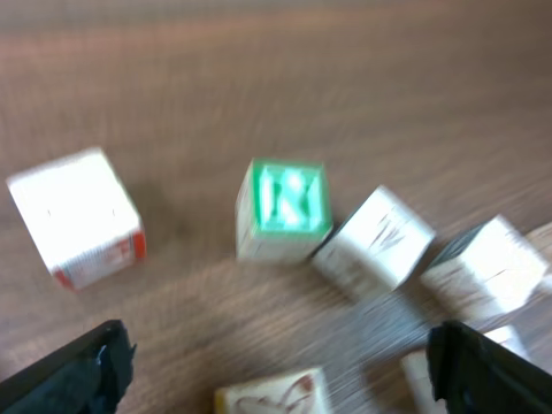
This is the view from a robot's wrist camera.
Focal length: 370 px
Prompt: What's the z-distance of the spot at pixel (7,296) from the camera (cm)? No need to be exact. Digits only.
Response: 13

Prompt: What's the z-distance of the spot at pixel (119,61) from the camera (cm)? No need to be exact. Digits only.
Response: 19

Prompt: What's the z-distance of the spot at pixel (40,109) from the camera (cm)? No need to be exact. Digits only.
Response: 17

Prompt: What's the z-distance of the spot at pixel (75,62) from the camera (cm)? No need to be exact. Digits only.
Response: 18

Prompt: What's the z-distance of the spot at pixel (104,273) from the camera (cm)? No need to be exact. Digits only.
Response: 14

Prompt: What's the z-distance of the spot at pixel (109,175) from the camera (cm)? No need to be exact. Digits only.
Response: 13

